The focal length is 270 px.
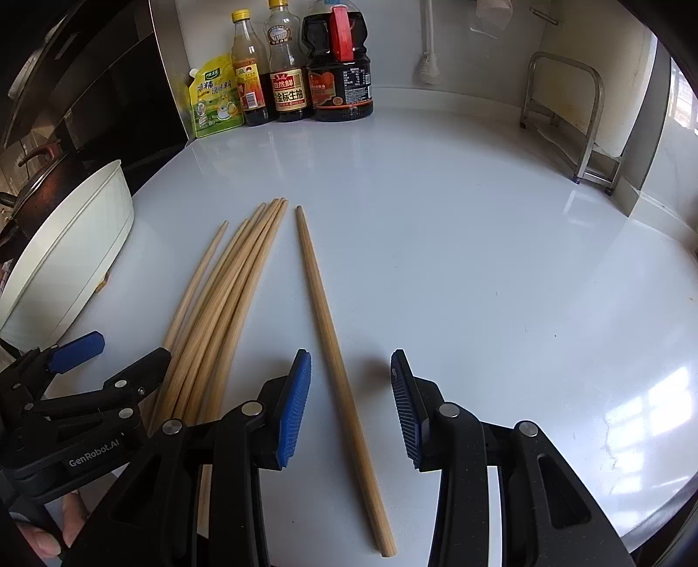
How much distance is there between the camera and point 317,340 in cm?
14.3

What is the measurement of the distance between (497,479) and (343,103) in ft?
1.488

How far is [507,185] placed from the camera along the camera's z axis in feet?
0.731

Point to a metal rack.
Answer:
[567,118]

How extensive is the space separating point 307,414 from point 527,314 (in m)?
0.139

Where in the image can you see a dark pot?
(39, 183)

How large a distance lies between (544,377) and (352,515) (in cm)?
12.1

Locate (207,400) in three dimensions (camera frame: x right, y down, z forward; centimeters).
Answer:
(-7.7, 5.5, 12.2)

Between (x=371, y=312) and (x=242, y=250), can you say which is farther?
(x=242, y=250)

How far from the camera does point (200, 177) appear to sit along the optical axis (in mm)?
291

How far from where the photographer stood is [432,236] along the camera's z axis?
182 millimetres

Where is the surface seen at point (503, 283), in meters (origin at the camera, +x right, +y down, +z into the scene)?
(0.099, -0.009, 0.154)

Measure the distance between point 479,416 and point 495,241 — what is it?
127 millimetres

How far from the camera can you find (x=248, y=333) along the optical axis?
148 millimetres

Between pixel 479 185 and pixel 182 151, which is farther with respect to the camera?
pixel 182 151

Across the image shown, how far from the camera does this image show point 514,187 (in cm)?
22.0

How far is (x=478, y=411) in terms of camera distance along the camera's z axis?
0.112m

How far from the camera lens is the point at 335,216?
0.667ft

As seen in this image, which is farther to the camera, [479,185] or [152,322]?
[479,185]
